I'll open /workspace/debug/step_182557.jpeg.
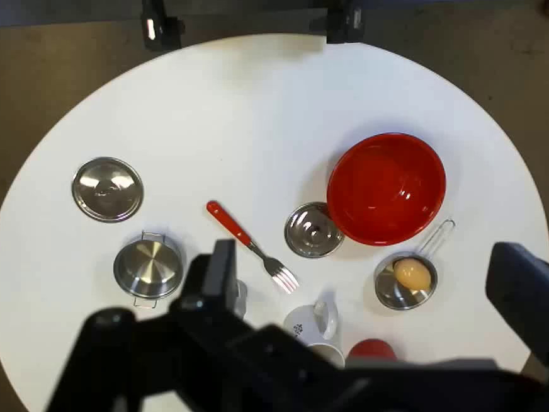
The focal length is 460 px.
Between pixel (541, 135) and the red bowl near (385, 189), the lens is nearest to the red bowl near (385, 189).
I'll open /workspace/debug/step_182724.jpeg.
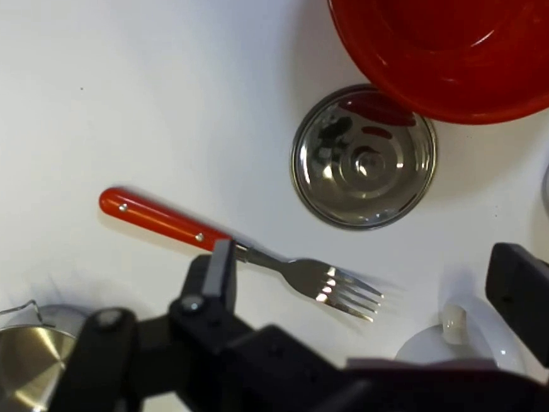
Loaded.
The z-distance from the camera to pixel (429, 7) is 28 centimeters.
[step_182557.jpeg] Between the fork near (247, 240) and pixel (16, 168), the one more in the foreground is the fork near (247, 240).
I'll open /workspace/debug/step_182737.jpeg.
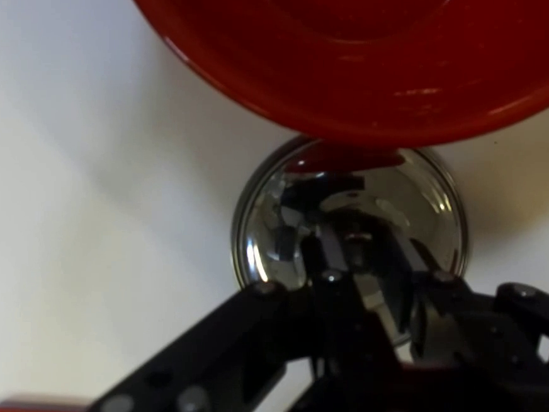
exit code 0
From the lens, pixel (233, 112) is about 18 centimeters away.
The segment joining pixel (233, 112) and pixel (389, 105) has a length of 7 centimeters.
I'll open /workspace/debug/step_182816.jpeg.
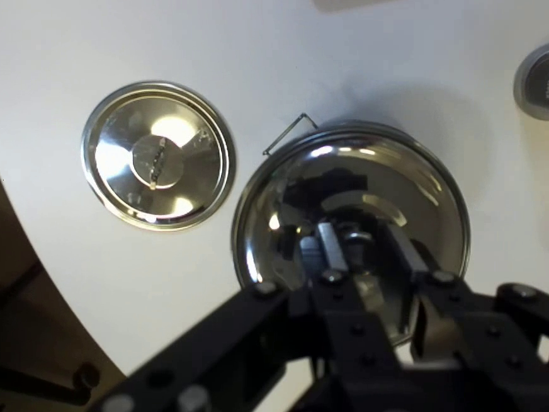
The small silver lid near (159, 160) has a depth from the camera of 31 centimeters.
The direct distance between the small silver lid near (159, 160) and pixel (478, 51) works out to 21 centimeters.
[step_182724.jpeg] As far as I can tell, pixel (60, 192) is 30 centimeters from the camera.
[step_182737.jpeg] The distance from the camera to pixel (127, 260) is 19 centimeters.
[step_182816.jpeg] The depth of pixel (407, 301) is 14 centimeters.
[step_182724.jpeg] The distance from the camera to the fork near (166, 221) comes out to 29 centimeters.
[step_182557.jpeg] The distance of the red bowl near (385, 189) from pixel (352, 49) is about 20 centimeters.
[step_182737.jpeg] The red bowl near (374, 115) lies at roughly 13 centimeters from the camera.
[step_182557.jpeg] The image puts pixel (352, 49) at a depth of 61 centimeters.
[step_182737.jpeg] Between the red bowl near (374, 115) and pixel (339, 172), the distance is 5 centimeters.
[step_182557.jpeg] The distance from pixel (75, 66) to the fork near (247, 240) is 100 centimeters.
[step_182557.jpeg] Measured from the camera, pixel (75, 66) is 138 centimeters away.
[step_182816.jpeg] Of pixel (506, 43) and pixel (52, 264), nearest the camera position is pixel (506, 43).
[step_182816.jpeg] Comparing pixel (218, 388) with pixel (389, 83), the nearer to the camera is pixel (218, 388).
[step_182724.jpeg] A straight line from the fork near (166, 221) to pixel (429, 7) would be 21 centimeters long.
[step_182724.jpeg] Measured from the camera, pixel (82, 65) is 28 centimeters away.
